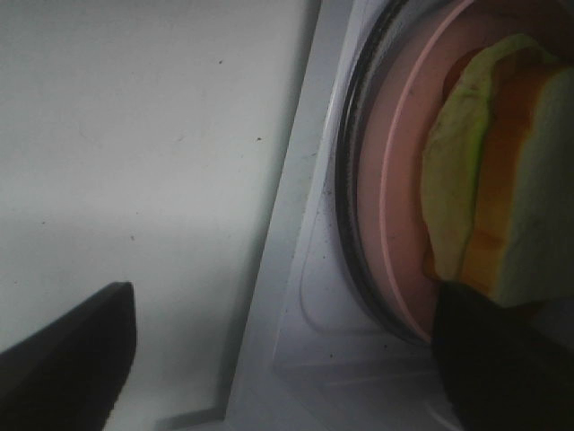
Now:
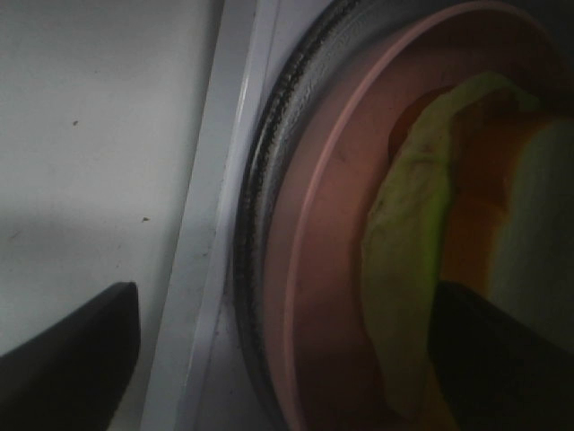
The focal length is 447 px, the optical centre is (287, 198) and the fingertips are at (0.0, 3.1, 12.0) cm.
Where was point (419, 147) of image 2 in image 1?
[468, 86]
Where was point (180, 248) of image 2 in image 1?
[289, 156]
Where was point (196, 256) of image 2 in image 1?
[305, 156]
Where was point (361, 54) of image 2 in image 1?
[428, 17]
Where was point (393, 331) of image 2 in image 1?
[442, 219]
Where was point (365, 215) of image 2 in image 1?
[426, 133]
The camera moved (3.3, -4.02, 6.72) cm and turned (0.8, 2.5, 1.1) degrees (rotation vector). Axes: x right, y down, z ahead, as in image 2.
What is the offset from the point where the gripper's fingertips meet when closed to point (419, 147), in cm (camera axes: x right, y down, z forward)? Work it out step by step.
In image 1: (468, 86)
Lens distortion: small
Corrected for the turn = (468, 86) rotated by (-0.8, -2.5, -1.1) degrees = (443, 91)
Disparity in y = 91 - 147 = -56 px
Pixels from centre = 91 - 198 = -107 px
Depth = (focal length * move down - pixels from centre * move ahead) / disparity = (447 * (-4.02) - (-107) * 6.72) / (-56) = (-1796.94 - (-719.04)) / (-56) = -1077.9 / (-56) = 19.2 cm
Right of the camera = (x - centre x) * depth / focal length = (419 - 287) * 19.2 / 447 = 5.7 cm
Down from the camera = (y - centre y) * depth / focal length = (147 - 198) * 19.2 / 447 = -2.2 cm
Offset = (right, down, depth) - fingertips = (5.7, -2.2, 19.2) - (0.0, 3.1, 12.0) = (5.7, -5.3, 7.2) cm
Would closing now pinch that exact spot? no
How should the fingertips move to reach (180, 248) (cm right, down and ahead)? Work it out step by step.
In image 1: (289, 156)
Lens distortion: small
Corrected for the turn = (289, 156) rotated by (-0.8, -2.5, -1.1) degrees = (269, 162)
Disparity in x = 269 - 180 = 89 px
Pixels from centre = 269 - 287 = -18 px
Depth = (focal length * move right - pixels from centre * move ahead) / disparity = (447 * 3.3 - (-18) * 6.72) / 89 = (1475.1 - (-120.96)) / 89 = 1596.06 / 89 = 17.9 cm
Right of the camera = (x - centre x) * depth / focal length = (180 - 287) * 17.9 / 447 = -4.3 cm
Down from the camera = (y - centre y) * depth / focal length = (248 - 198) * 17.9 / 447 = 2.0 cm
Offset = (right, down, depth) - fingertips = (-4.3, 2.0, 17.9) - (0.0, 3.1, 12.0) = (-4.3, -1.1, 5.9) cm
Would closing now pinch that exact spot? no
